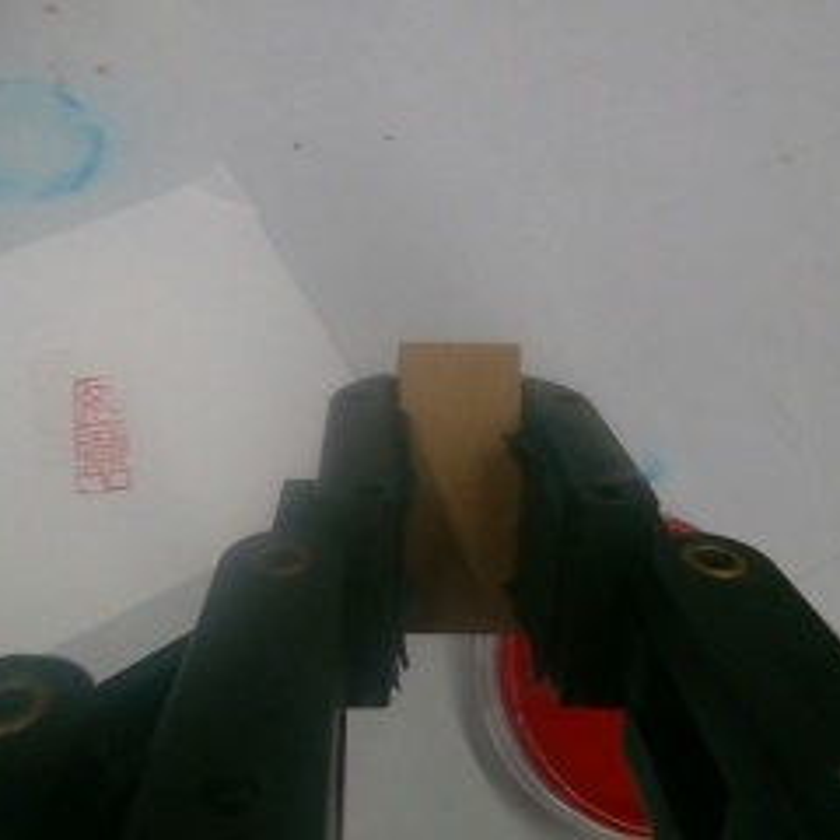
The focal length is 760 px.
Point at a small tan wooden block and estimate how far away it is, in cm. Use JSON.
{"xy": [456, 376], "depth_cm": 9.6}
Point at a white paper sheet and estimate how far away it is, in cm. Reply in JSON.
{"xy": [12, 442], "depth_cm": 19.4}
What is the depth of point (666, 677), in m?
0.07
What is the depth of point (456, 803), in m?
0.18
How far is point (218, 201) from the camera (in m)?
0.23
